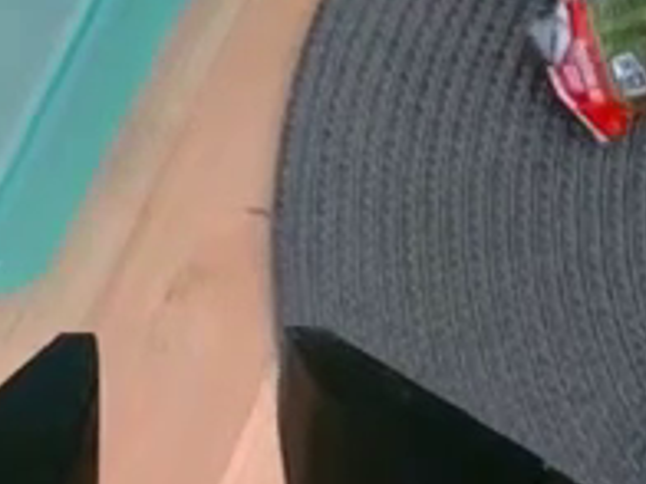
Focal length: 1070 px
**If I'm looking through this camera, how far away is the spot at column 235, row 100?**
29.6 cm

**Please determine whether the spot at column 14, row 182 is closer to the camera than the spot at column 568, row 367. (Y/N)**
Y

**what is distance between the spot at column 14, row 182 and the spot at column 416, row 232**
10.5 cm

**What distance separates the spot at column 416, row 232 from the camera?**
28.4 cm

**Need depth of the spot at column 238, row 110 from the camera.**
29.5 cm

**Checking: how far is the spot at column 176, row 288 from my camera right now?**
28.1 cm

